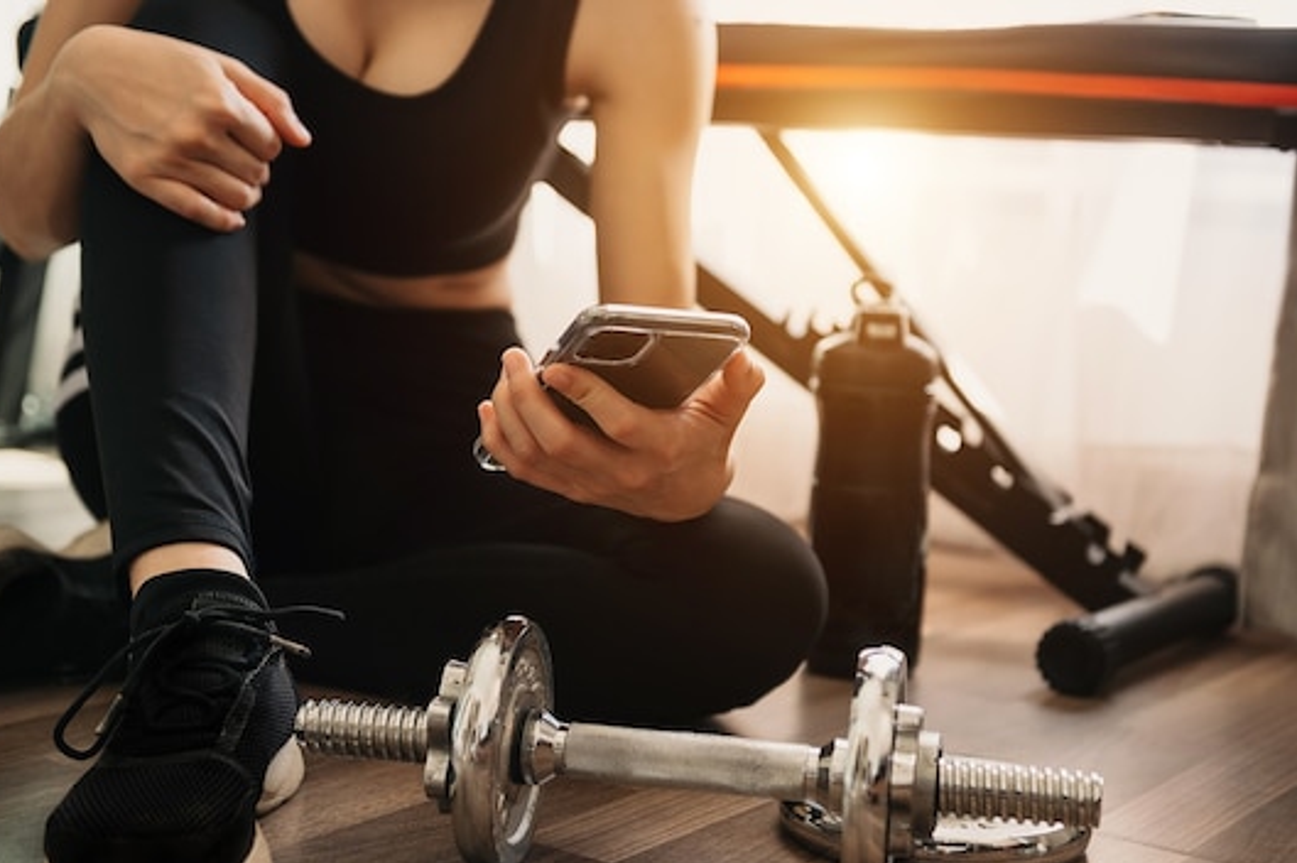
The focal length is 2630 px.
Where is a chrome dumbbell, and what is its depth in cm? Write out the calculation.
Location: (827, 780)
Edge pixels: (297, 722), (1099, 810)
Size in the image = sqrt((1099 - 297)**2 + (810 - 722)**2) = 807 px
Actual size ~ 36.0 cm
Depth = focal length * actual size / size in the image = 2630 * 36.0 / 807 = 117.3 cm
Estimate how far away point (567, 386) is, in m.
1.242
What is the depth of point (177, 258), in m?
1.283
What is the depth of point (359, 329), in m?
1.565
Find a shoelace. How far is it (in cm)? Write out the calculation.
Location: (158, 643)
Edge pixels: (52, 729), (332, 609)
Size in the image = sqrt((332 - 52)**2 + (729 - 609)**2) = 305 px
Actual size ~ 14.0 cm
Depth = focal length * actual size / size in the image = 2630 * 14.0 / 305 = 120.7 cm
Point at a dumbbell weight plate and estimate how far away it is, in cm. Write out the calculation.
Location: (954, 847)
Edge pixels: (783, 832), (1084, 854)
Size in the image = sqrt((1084 - 783)**2 + (854 - 832)**2) = 302 px
Actual size ~ 14.8 cm
Depth = focal length * actual size / size in the image = 2630 * 14.8 / 302 = 128.9 cm
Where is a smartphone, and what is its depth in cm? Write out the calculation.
Location: (643, 354)
Edge pixels: (474, 444), (749, 324)
Size in the image = sqrt((749 - 474)**2 + (444 - 324)**2) = 300 px
Actual size ~ 13.8 cm
Depth = focal length * actual size / size in the image = 2630 * 13.8 / 300 = 121.0 cm
